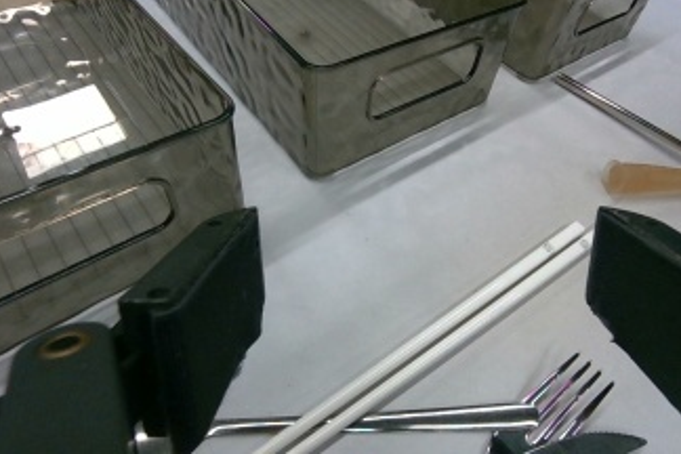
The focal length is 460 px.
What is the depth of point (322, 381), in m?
0.19
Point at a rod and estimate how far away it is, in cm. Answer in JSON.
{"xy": [568, 83], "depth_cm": 35.6}
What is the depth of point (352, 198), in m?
0.26
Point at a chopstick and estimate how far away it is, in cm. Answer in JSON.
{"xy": [549, 259], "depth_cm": 24.7}
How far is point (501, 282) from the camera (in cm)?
23.4
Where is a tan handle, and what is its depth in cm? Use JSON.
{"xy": [631, 177], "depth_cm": 28.0}
